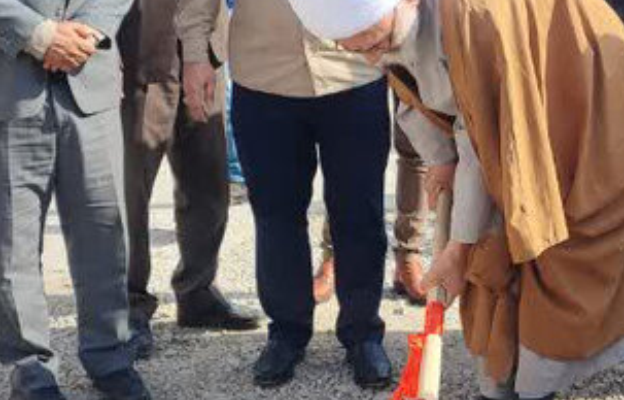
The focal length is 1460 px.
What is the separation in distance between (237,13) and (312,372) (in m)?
1.30

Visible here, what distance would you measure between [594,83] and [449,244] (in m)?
0.62

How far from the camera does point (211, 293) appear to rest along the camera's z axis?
18.8 feet

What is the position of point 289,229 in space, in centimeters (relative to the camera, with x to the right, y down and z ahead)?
(-8, 10, 503)

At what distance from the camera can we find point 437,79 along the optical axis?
3982mm

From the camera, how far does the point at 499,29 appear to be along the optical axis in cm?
382

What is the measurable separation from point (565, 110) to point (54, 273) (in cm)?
320

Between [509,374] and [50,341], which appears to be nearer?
[509,374]

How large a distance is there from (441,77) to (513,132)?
0.27m

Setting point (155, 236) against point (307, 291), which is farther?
point (155, 236)

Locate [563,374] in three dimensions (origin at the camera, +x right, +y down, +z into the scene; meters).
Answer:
(0.74, 0.52, 4.32)

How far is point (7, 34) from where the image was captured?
442 centimetres

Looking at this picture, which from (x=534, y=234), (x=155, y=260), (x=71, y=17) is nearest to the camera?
(x=534, y=234)

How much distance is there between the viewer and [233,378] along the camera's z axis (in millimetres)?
5199

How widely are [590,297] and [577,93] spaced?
60 cm

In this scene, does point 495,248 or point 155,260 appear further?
point 155,260

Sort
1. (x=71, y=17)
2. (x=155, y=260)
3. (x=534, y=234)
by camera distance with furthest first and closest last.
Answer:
1. (x=155, y=260)
2. (x=71, y=17)
3. (x=534, y=234)

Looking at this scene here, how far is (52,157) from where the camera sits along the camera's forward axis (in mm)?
4683

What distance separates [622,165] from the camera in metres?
4.20

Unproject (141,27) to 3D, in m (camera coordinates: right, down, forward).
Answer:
(-0.62, -0.62, 5.27)

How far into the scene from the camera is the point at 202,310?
5736 millimetres

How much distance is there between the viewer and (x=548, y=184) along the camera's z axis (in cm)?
395

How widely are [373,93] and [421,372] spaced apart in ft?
4.59
